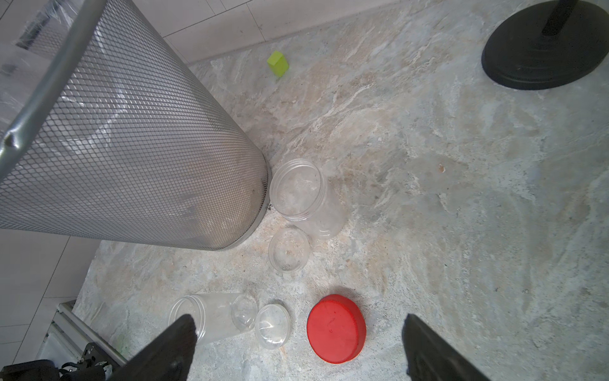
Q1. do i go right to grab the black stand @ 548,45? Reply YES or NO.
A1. YES

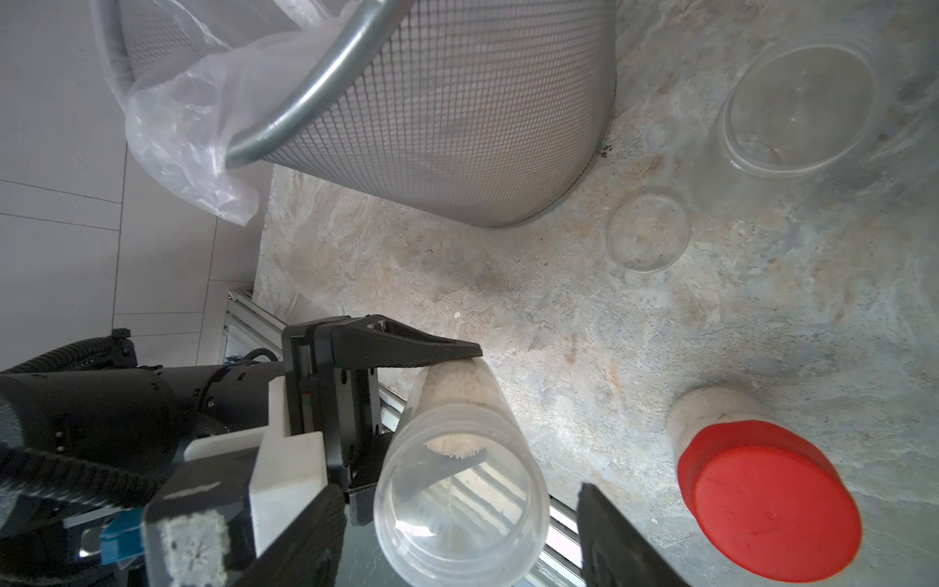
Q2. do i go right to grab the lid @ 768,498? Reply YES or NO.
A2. YES

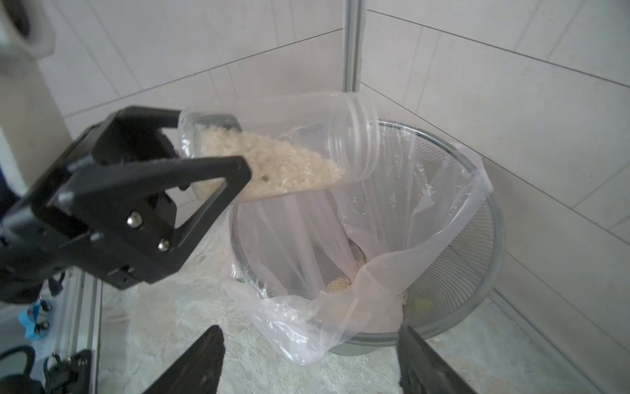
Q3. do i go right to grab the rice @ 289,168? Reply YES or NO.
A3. NO

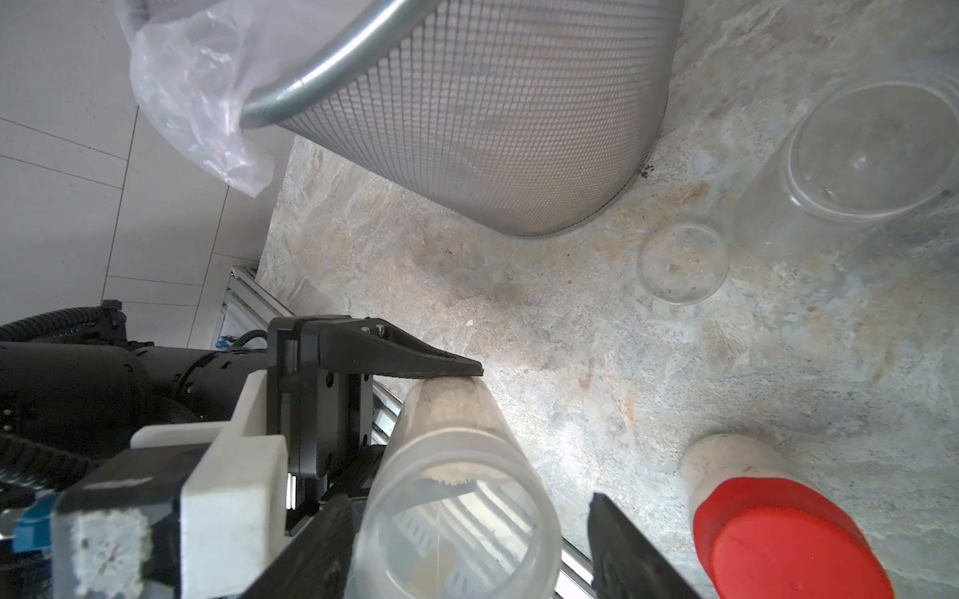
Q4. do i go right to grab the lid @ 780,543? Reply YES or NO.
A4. YES

